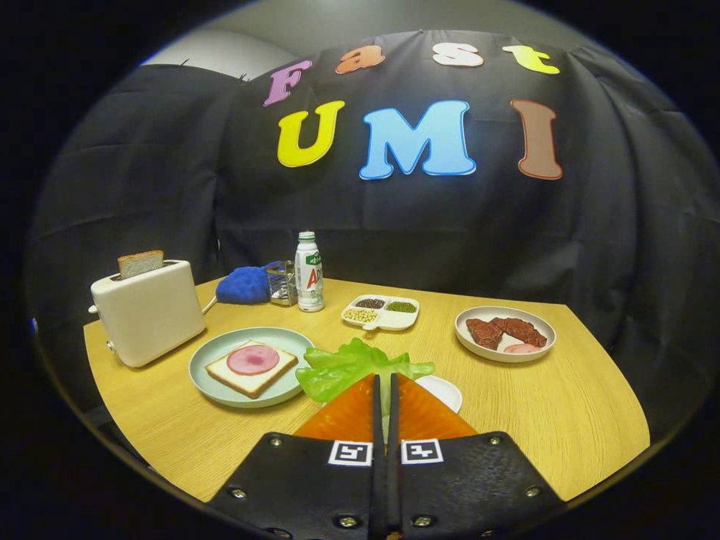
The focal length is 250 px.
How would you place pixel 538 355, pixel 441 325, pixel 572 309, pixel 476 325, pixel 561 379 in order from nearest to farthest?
1. pixel 561 379
2. pixel 538 355
3. pixel 476 325
4. pixel 441 325
5. pixel 572 309

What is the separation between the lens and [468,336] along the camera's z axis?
0.417 metres

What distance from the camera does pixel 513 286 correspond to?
0.633 meters

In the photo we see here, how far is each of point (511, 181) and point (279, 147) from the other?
85.1 cm

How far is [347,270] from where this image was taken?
0.816 m

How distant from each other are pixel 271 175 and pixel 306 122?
281 mm

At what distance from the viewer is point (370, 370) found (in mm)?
152

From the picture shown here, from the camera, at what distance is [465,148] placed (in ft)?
1.855

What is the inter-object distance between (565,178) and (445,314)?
583 mm

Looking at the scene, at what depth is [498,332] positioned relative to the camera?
396mm

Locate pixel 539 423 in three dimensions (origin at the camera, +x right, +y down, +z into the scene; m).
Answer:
(0.215, 0.218, 0.180)

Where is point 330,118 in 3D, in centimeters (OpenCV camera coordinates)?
(-12.7, -63.4, 72.8)

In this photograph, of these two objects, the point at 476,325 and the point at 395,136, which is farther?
the point at 395,136

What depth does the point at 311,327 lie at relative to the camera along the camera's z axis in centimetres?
49.7

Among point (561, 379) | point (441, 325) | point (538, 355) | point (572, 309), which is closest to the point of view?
point (561, 379)

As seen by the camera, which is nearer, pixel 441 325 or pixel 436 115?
pixel 441 325

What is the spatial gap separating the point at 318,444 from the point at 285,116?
3.763 feet

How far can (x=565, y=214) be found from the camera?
1.659 ft

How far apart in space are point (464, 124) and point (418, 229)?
0.402m

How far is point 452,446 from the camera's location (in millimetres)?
57

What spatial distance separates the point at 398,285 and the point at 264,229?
1.968ft

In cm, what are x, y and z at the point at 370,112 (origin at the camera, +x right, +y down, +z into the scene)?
(1.4, -60.6, 66.3)

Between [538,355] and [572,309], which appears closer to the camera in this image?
[538,355]
